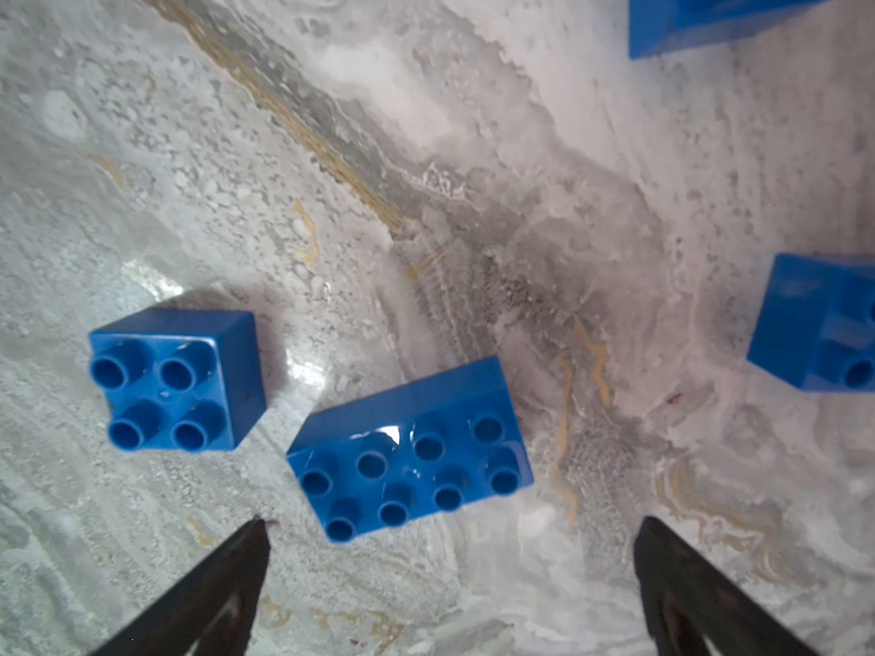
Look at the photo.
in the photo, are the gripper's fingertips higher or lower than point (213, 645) higher
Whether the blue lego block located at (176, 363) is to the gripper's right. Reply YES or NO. NO
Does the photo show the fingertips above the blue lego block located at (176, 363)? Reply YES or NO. NO
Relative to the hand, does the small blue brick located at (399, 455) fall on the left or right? left
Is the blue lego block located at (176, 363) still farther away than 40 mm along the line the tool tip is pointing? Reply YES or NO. NO
